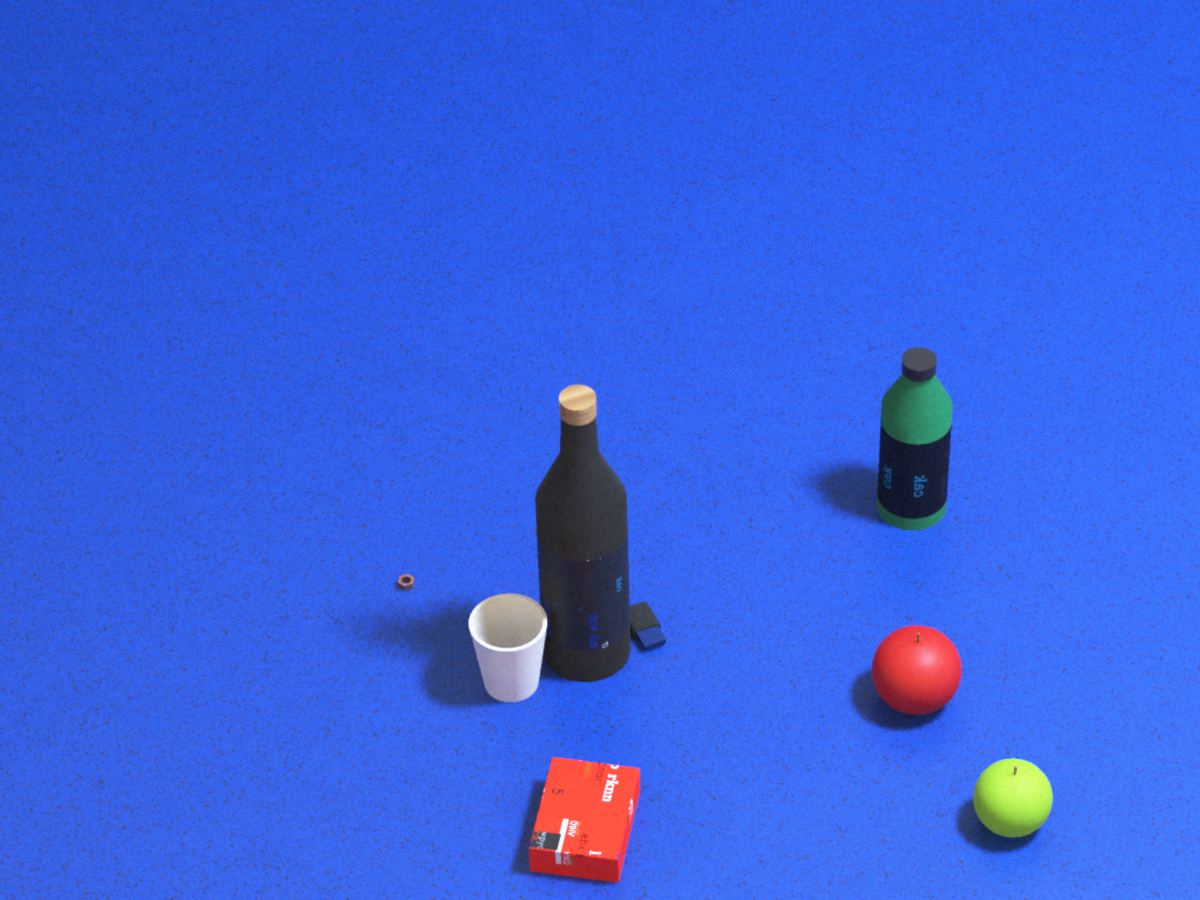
The point at (x=992, y=209) and the box located at (x=584, y=819): which of them is farther from the lens?
The point at (x=992, y=209).
What's the camera depth reading for the cup located at (x=509, y=644)?
Around 323 centimetres.
Determine whether the bottle located at (x=583, y=550) is positioned at a distance of less than 500 centimetres from the camera. (Y/N)
Y.
Give me the range from the camera to the point at (x=347, y=759).
Around 318 centimetres.
